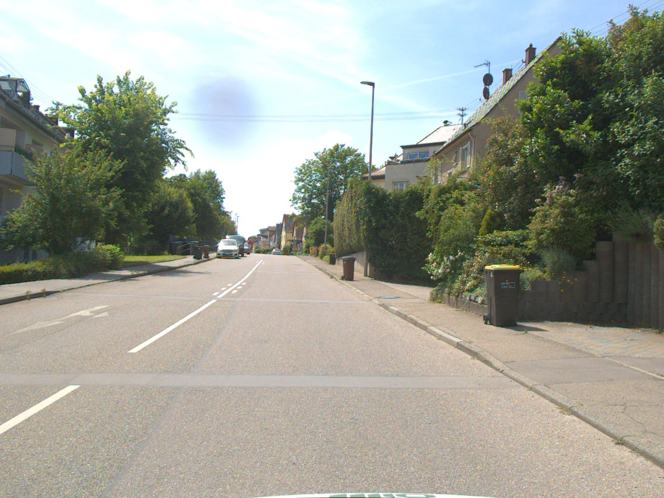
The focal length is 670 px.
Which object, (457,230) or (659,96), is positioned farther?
(457,230)

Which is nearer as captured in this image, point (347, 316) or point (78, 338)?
point (78, 338)

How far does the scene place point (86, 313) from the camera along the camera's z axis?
46.2 feet

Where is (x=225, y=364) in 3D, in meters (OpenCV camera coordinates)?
(-1.36, 1.41, 8.66)

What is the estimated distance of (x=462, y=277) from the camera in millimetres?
15803

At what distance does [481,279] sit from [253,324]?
5490mm

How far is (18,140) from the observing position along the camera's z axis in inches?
1276

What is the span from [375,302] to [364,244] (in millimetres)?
11793

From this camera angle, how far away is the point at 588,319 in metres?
13.4

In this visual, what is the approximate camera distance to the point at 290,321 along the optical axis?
13539mm

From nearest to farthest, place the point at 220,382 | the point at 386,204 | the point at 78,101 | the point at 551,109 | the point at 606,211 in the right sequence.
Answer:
the point at 220,382
the point at 606,211
the point at 551,109
the point at 386,204
the point at 78,101

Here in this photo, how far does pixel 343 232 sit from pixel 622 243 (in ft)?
83.7

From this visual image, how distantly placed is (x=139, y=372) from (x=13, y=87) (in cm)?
2987

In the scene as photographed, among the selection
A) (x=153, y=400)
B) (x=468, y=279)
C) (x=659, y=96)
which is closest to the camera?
(x=153, y=400)

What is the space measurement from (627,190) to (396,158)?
56149mm

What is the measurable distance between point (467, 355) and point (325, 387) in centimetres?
314

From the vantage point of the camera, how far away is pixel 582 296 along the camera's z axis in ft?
44.4

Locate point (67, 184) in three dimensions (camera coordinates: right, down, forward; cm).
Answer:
(-998, -233, 2555)

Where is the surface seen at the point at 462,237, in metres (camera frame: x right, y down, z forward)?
(3.38, -0.29, 17.31)

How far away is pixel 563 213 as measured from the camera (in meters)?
13.7

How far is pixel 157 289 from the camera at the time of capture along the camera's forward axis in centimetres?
2104

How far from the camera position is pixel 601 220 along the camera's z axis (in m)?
13.8

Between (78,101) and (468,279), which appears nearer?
(468,279)
